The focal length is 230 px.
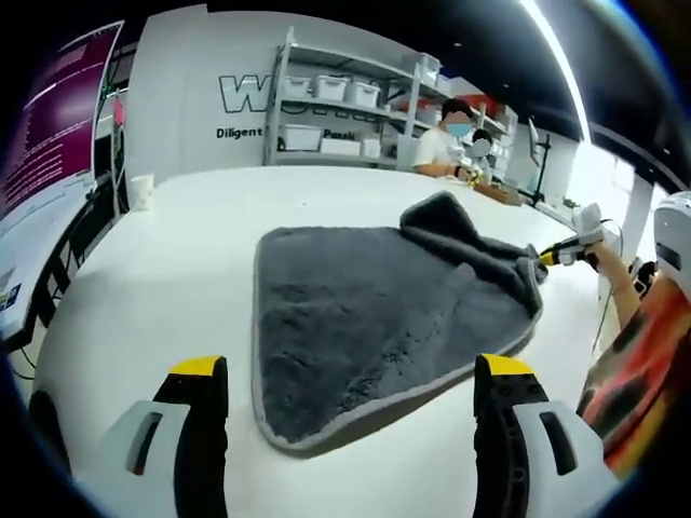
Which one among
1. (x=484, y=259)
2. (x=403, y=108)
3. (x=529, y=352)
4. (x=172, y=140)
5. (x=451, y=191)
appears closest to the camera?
(x=529, y=352)

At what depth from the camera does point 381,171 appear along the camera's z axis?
1.193m

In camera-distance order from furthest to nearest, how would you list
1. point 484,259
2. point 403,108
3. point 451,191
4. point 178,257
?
point 403,108 → point 451,191 → point 484,259 → point 178,257

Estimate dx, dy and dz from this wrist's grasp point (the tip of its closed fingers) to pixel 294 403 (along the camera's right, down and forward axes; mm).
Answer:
(-36, 50, 9)

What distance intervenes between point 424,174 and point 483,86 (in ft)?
13.112

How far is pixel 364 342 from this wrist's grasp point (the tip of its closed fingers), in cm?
7.3

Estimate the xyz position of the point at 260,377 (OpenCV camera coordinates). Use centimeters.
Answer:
(-6.7, 8.9, 14.5)

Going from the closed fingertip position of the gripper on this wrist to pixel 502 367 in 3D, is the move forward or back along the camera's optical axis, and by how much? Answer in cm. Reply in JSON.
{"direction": "back", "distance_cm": 4.6}

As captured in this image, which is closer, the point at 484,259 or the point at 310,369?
the point at 310,369

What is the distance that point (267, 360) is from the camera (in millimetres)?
159

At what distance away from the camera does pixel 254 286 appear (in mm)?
240

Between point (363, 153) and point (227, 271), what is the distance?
2.647 metres

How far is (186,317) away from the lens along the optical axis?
180mm

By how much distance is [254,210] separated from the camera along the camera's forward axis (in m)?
0.439

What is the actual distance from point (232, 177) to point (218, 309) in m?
0.687

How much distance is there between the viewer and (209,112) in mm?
1748

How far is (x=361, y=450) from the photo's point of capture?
0.111 meters

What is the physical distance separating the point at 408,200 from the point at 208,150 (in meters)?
2.386

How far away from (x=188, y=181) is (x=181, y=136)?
1.880 meters

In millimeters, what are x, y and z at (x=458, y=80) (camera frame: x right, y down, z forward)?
(2027, -3334, 2942)

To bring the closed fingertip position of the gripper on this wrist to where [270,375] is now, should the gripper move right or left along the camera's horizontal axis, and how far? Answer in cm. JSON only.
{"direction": "left", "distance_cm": 5.7}

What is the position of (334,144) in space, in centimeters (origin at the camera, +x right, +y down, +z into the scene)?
(-17.2, -124.3, 226.5)

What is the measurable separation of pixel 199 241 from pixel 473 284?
42.9cm

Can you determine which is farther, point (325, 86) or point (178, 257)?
point (325, 86)

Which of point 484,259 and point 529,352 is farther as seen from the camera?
point 484,259

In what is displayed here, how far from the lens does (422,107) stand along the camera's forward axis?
2.690m

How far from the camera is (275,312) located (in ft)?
0.677
